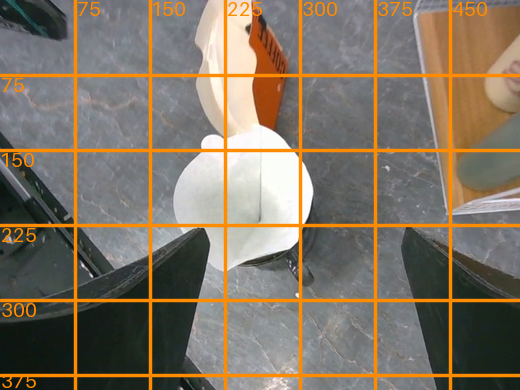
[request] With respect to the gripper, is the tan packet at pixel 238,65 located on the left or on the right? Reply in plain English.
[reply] Aligning the TCP with the tan packet at pixel 238,65 requires a shift to the left.
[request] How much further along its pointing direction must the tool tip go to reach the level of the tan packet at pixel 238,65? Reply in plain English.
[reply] Along where the gripper points, the separation between its tips and the tan packet at pixel 238,65 is 0.298 m.
